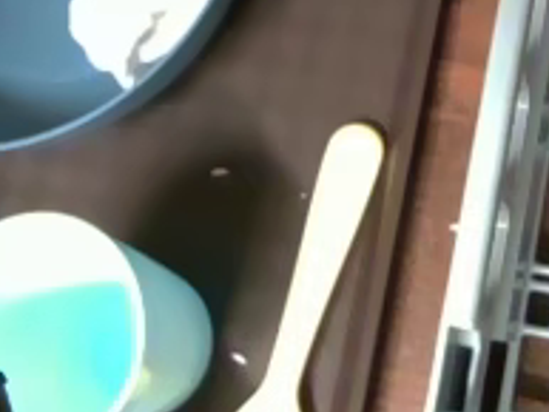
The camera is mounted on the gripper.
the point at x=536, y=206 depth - 33 centimeters.
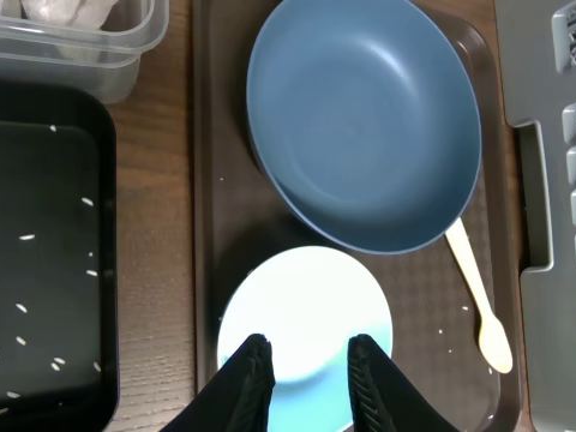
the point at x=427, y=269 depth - 34 centimeters.
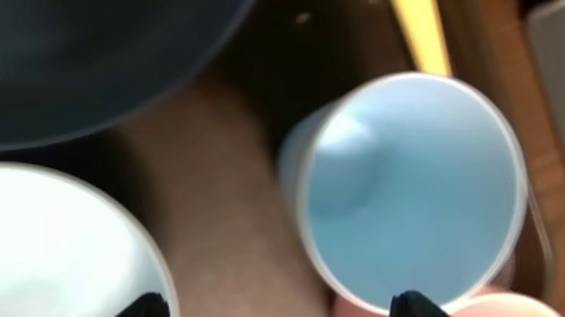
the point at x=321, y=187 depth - 22 centimeters.
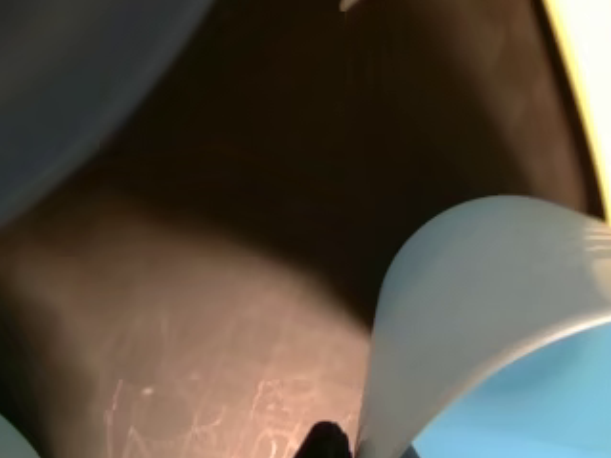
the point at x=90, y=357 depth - 15 centimeters.
